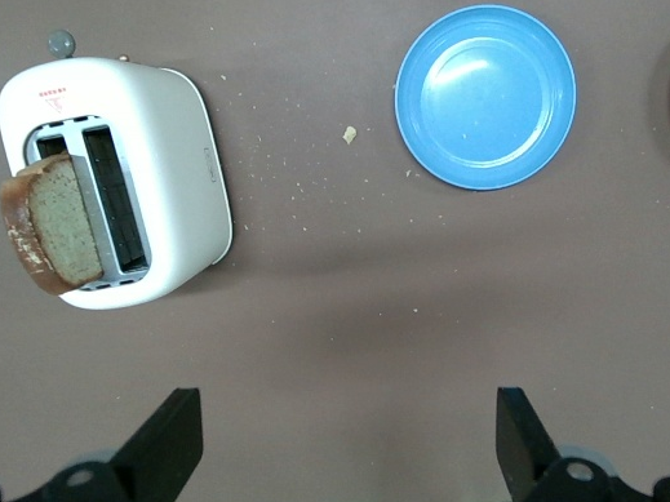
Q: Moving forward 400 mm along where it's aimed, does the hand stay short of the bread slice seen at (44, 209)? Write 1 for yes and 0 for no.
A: 0
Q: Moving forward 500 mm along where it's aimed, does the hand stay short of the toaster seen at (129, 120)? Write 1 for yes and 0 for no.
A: 0
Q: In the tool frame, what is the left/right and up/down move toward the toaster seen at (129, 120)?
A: 20.5 cm left; 11.4 cm up
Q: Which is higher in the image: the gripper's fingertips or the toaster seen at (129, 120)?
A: the toaster seen at (129, 120)
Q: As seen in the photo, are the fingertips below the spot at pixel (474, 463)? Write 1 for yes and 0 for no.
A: 0
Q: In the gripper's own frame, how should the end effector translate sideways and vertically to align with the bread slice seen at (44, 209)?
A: 25.1 cm left; 4.3 cm up
